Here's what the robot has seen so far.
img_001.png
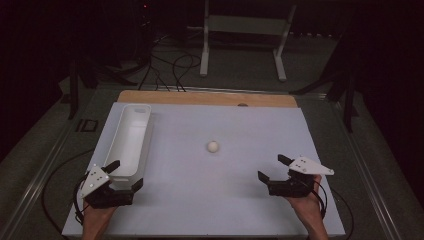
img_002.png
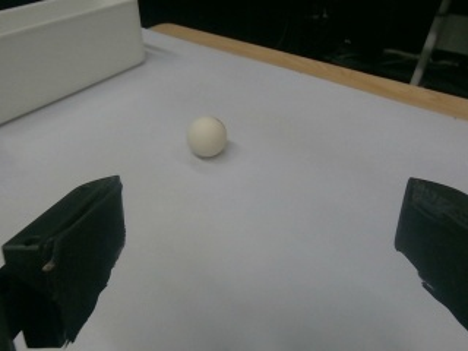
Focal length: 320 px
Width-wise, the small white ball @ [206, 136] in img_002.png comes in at 3.7 centimetres.
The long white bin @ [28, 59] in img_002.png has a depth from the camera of 36.3 centimetres.
